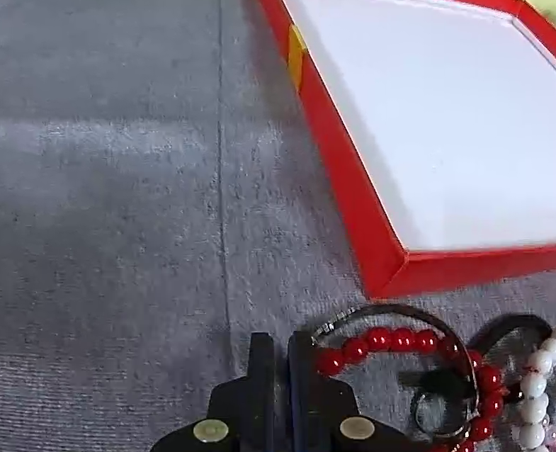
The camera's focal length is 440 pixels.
From where this photo was taken, how far away is the point seen at (486,125)? Answer in a sentence. Answer: In this image, the depth of the point seen at (486,125) is roughly 227 millimetres.
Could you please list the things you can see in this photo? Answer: I can see a red and white box or tray, red and white beaded jewellery, a dark metallic ring, a grey fabric surface and black gripper fingers.
Please tell me the depth of the spot at pixel (144,270) as seen from the camera. Answer in a sentence. Answer: The photo places the spot at pixel (144,270) at a depth of 151 millimetres.
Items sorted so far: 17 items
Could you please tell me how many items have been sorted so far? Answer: 17 items
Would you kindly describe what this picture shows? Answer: A black gripper is positioned over a grey cloth-like surface near some beaded jewellery and a white tray or box with red sides.
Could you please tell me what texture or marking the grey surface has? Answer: Fabric-like, with a long crease or seam
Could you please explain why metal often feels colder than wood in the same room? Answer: Metal conducts heat away from your skin faster than wood does.
